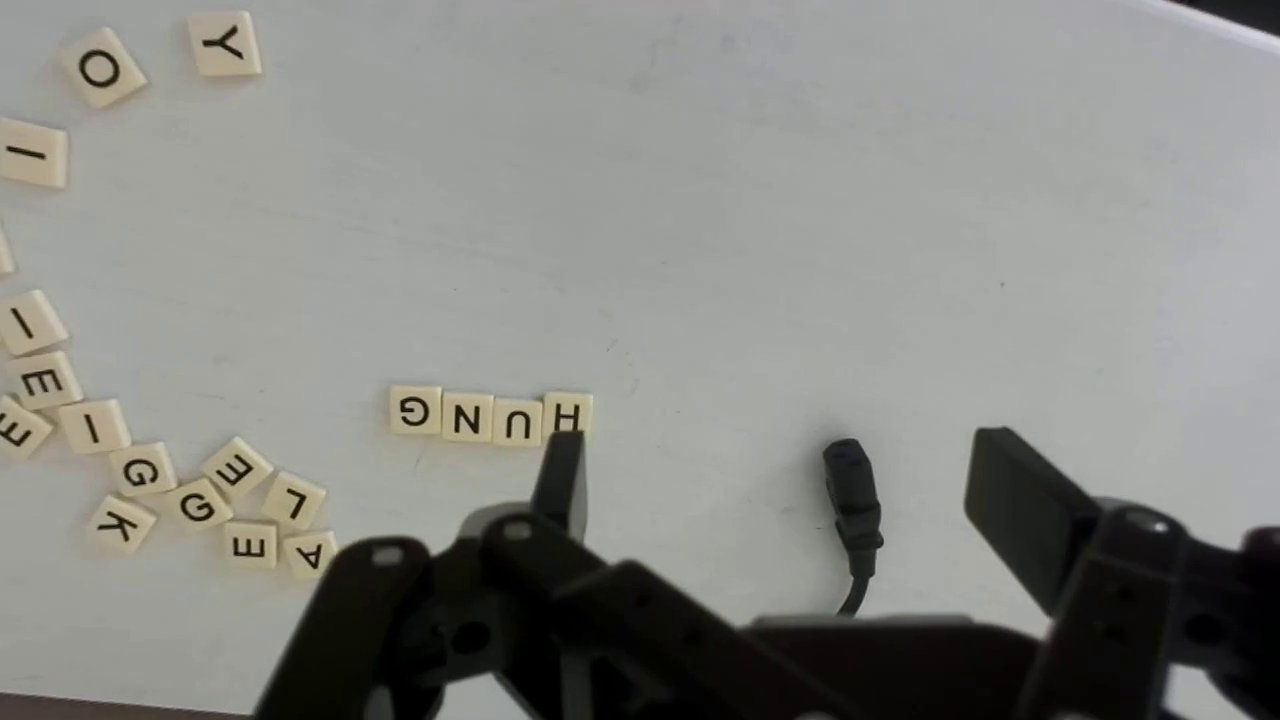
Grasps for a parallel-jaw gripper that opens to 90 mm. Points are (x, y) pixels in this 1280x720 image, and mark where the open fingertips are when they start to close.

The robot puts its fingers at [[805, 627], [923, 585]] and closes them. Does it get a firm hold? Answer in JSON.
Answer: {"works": false, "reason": "slips"}

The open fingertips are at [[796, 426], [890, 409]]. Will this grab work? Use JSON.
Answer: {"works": false, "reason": "slips"}

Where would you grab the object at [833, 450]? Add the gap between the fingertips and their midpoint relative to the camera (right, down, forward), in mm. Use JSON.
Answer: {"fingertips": [[807, 533], [894, 512]], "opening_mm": 38, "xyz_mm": [88, 67, 310]}

